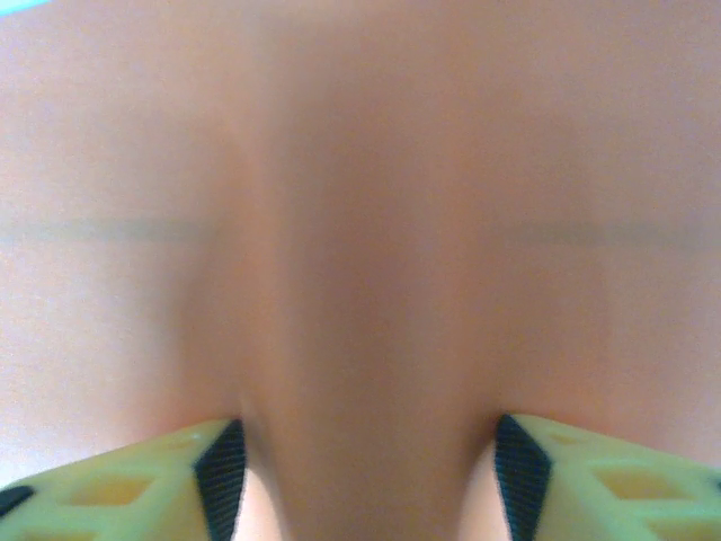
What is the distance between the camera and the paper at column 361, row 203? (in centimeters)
7.9
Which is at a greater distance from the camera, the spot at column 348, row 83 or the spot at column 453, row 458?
spot at column 453, row 458
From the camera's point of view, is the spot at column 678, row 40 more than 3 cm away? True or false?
True
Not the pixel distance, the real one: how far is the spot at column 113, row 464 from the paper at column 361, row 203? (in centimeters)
6.0
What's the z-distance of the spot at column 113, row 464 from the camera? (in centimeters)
7.1
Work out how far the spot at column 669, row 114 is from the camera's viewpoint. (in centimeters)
7.3
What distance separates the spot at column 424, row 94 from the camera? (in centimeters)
7.3
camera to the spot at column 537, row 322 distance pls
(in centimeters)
8.6
